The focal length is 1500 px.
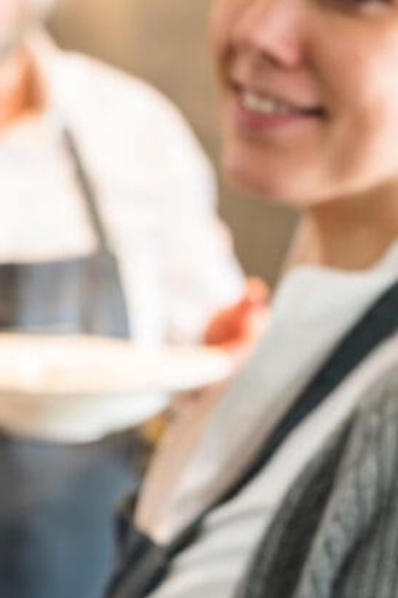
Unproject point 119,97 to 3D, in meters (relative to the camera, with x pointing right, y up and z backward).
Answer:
(-0.13, 0.33, -2.48)

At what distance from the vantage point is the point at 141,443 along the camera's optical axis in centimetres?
223

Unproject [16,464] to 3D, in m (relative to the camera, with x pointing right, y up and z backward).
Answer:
(-0.26, -0.24, -2.13)

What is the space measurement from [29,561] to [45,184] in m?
0.57

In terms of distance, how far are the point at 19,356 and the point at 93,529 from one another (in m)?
0.56

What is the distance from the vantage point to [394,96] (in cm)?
112

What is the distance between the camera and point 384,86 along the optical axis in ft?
3.67

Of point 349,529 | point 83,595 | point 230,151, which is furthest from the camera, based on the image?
point 83,595

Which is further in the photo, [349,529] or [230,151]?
[230,151]

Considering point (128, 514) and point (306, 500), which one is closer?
point (306, 500)

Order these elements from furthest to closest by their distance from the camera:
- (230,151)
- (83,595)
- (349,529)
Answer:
(83,595)
(230,151)
(349,529)

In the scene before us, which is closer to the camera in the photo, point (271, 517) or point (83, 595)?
point (271, 517)

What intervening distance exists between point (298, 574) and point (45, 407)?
1.54 ft

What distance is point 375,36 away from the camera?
1112 millimetres

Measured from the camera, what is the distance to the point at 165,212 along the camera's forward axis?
2.38 m

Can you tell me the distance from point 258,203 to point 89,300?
3.06 feet

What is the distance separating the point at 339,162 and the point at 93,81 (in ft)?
4.43

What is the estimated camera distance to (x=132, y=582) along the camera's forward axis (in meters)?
1.14

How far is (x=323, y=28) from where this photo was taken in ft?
3.70

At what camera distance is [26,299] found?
7.05 feet

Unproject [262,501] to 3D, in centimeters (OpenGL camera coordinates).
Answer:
(5, -15, -109)

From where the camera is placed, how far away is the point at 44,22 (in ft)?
9.97

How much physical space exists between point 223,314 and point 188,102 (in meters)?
1.42
